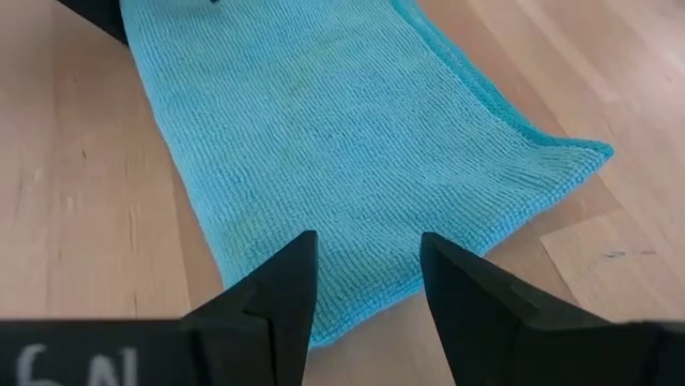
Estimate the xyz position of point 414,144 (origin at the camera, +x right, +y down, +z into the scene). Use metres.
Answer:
(0.032, -0.022, 0.154)

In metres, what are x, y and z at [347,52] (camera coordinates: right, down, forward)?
(0.003, -0.072, 0.178)

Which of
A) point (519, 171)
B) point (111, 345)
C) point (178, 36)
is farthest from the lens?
point (178, 36)

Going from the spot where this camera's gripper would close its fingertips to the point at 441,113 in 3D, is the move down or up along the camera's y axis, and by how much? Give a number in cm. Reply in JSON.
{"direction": "up", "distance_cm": 5.6}

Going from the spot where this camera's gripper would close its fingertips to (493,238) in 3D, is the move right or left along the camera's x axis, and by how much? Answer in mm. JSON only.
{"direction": "right", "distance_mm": 46}

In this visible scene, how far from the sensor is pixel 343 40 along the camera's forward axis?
7.14 inches

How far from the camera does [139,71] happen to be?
0.165 m

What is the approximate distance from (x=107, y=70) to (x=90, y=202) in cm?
7.6

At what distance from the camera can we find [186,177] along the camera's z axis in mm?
142

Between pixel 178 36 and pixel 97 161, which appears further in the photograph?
pixel 178 36

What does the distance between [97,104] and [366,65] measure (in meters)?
0.132

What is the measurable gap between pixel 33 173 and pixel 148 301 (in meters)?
0.080

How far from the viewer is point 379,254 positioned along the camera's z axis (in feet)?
0.420

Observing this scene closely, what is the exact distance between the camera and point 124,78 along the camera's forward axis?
174mm

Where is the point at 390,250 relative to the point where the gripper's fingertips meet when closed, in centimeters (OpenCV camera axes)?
(0.7, 0.3, 2.0)

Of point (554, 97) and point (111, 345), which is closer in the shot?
point (111, 345)

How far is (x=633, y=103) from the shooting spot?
0.186 metres

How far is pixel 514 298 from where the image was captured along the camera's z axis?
6.5 cm

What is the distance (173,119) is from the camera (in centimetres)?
15.3

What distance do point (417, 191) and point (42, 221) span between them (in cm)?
15.1

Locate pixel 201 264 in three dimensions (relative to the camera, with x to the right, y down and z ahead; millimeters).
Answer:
(-54, 27, 133)

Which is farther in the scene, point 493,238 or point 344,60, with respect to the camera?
point 344,60

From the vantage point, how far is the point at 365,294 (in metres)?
0.121

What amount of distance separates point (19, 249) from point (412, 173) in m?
0.156

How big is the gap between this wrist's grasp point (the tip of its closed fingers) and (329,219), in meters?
0.032

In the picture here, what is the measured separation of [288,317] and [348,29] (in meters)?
0.162

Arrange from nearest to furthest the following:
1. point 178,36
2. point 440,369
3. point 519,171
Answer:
point 440,369 → point 519,171 → point 178,36
